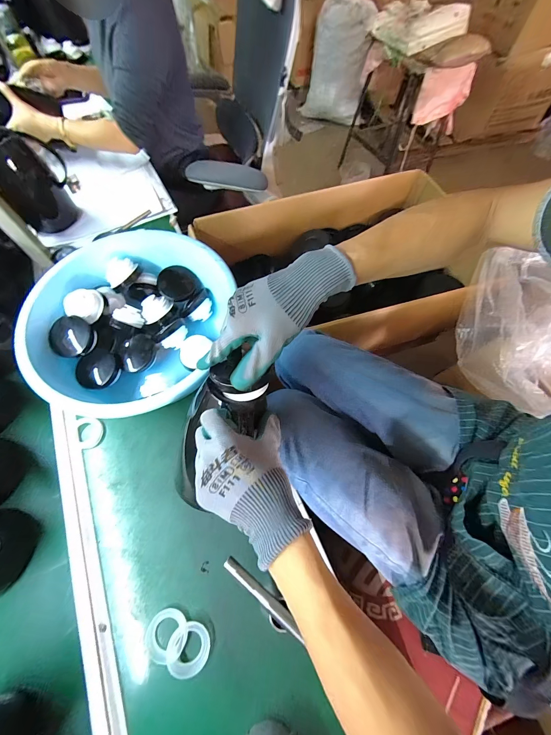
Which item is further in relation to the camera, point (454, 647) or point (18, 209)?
point (18, 209)

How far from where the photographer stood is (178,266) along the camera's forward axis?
0.590 meters

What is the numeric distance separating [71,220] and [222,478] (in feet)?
2.798

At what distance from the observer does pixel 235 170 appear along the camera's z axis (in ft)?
2.870

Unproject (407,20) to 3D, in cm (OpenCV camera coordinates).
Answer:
(59.4, -158.0, 129.4)

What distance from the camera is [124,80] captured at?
690mm

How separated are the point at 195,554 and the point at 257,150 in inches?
60.41

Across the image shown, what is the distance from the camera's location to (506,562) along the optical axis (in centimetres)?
34.3

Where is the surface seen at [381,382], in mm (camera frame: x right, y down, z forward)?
(161, 22, 442)

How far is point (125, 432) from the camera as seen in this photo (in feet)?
1.704

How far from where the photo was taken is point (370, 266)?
295mm

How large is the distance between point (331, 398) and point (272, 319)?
220 mm

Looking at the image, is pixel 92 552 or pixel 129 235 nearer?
pixel 92 552

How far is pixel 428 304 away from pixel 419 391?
0.306 metres

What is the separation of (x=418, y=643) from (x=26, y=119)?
1.480 m

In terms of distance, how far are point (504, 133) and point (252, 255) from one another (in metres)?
2.192

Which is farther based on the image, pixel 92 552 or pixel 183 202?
pixel 183 202

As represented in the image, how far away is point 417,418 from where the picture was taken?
1.466ft

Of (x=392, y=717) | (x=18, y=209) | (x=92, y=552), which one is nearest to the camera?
(x=392, y=717)

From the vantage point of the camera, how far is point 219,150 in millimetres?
1286

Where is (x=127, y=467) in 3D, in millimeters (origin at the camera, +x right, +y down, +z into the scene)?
(-270, 180, 494)

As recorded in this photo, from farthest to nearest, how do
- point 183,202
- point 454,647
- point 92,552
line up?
point 183,202 → point 92,552 → point 454,647

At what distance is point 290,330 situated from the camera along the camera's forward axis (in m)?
0.296
